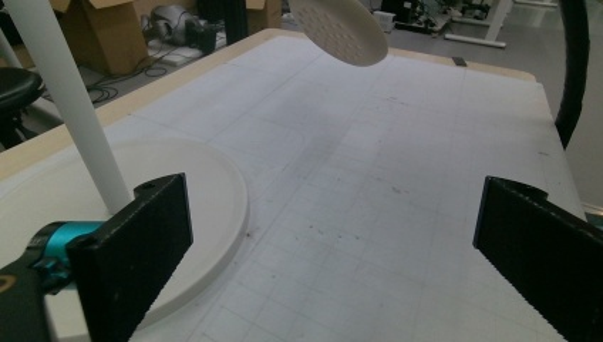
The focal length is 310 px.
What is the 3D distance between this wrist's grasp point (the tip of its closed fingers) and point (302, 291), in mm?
129

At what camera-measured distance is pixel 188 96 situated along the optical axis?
1.436ft

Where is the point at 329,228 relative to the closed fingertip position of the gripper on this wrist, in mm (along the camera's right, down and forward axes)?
(14, 41, 148)

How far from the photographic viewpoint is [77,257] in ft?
0.19

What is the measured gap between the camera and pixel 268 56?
570 mm

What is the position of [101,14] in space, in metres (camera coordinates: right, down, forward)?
(-1.202, -0.937, 1.838)

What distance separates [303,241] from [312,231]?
0.01m

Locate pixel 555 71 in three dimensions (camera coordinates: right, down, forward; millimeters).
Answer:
(2047, -800, 2471)

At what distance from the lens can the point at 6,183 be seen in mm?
292

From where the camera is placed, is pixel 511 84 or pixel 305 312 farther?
pixel 511 84

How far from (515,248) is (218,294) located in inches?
7.53

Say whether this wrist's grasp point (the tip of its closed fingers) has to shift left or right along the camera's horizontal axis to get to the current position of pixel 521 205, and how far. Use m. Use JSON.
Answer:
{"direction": "right", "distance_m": 0.039}

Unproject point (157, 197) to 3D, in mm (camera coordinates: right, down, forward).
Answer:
(-37, 7, 79)

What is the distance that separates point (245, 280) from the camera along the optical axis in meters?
0.22

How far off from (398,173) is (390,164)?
0.01m

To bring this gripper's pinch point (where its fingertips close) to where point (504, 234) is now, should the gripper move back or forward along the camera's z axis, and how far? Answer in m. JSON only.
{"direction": "back", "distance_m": 0.041}

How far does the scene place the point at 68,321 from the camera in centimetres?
18.5

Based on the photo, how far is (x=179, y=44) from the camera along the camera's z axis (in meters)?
2.45

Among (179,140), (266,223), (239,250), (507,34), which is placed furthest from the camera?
(507,34)

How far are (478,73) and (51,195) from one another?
2.056 feet

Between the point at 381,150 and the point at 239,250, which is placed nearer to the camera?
the point at 239,250

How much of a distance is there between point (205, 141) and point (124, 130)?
10.3 cm

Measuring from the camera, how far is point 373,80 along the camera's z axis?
0.50 metres

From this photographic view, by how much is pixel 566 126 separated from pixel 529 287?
44.1 centimetres

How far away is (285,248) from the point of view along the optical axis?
0.24 metres

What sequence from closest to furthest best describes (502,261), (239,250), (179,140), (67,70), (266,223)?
(502,261)
(67,70)
(239,250)
(266,223)
(179,140)

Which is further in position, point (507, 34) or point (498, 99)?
point (507, 34)
